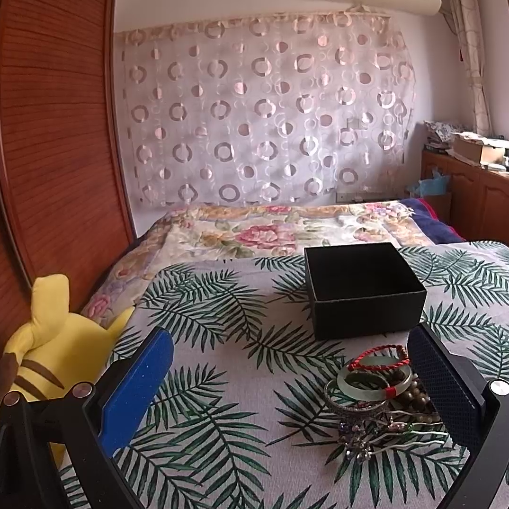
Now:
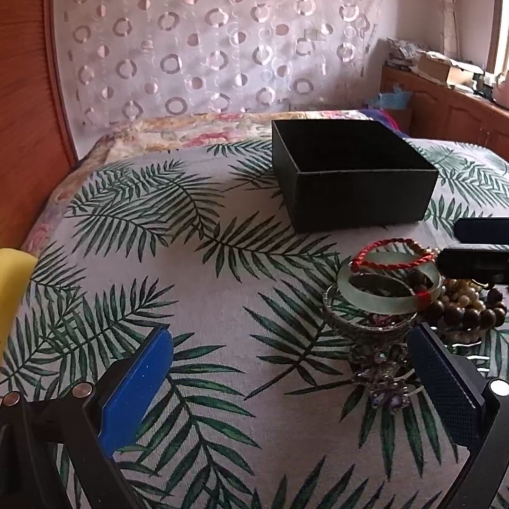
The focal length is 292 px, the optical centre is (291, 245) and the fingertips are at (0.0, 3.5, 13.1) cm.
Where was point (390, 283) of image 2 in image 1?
[377, 379]
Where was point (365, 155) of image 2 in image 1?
[380, 272]
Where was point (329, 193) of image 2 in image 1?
[339, 315]
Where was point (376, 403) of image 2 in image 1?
[349, 456]
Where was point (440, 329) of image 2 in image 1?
[408, 412]
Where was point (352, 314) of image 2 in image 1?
[346, 399]
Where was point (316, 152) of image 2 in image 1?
[336, 276]
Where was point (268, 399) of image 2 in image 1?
[280, 447]
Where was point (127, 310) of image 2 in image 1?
[192, 384]
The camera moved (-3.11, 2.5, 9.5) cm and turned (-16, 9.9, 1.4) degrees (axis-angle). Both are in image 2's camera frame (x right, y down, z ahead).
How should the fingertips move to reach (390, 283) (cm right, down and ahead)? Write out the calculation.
Match in image 1: (377, 379)
Lens distortion: too large to triangulate
Estimated depth ≈ 19.3 cm
Right of the camera ≈ 6.9 cm
Down from the camera ≈ 2.6 cm
Offset = (right, down, depth) - fingertips = (6.9, 2.6, 19.3) - (0.0, 3.5, 13.1) = (6.9, -0.9, 6.2) cm
Would closing now pinch that exact spot? no
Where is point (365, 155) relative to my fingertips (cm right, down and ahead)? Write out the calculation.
Match in image 1: (380, 272)
Lens distortion: small
With the camera's turn undone = (380, 272) rotated by (16, -9.9, -1.4) degrees = (327, 189)
Disparity in x = 327 - 365 = -38 px
Pixels from centre = 327 - 291 = 36 px
Depth = (focal length × move right - pixels from centre × move ahead) / disparity = (292 × (-3.11) - 36 × 9.5) / (-38) = (-908.12 - 342) / (-38) = -1250.12 / (-38) = 32.9 cm
Right of the camera ≈ 8.9 cm
Down from the camera ≈ -10.8 cm
Offset = (right, down, depth) - fingertips = (8.9, -10.8, 32.9) - (0.0, 3.5, 13.1) = (8.9, -14.3, 19.8) cm
Would closing now pinch that exact spot? no
